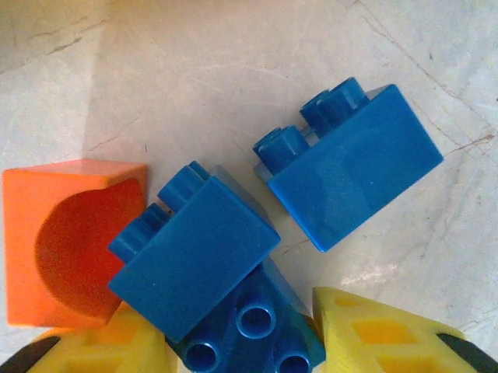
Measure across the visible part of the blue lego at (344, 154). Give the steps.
Physical size: about 3.1 cm
Opposite edges: (282, 203), (408, 105)
Size in the image = sqrt((408 - 282)^2 + (203 - 105)^2) = 160 px
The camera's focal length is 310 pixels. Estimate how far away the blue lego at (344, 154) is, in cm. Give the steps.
Depth = focal length * physical size / size in the image = 310 * 3.1 / 160 = 6.0 cm
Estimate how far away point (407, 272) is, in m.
0.099
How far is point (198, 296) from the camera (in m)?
0.062
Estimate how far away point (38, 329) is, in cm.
9.3
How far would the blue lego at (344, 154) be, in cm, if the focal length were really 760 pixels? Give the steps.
Depth = focal length * physical size / size in the image = 760 * 3.1 / 160 = 14.7 cm
